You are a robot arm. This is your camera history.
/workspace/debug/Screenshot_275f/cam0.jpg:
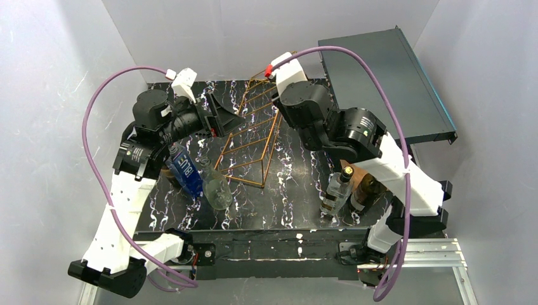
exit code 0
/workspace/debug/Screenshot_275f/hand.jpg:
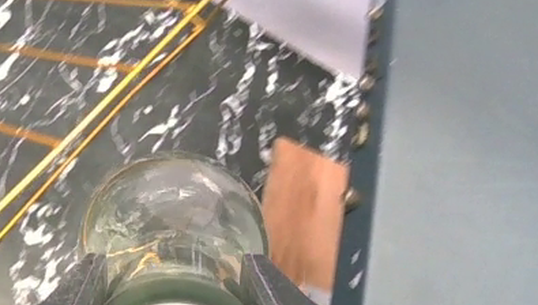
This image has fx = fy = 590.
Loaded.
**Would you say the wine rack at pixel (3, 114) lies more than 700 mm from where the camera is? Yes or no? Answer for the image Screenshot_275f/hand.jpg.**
No

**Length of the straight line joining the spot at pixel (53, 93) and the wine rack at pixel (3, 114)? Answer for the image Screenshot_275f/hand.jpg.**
About 60 mm

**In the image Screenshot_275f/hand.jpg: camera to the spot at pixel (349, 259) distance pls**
About 368 mm

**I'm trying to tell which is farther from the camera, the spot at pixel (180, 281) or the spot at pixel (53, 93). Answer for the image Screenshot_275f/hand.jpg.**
The spot at pixel (53, 93)

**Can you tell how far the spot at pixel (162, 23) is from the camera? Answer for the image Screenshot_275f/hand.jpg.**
About 721 mm

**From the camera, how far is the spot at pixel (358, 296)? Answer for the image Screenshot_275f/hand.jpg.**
About 341 mm

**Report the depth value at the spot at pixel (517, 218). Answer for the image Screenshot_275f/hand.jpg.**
About 410 mm

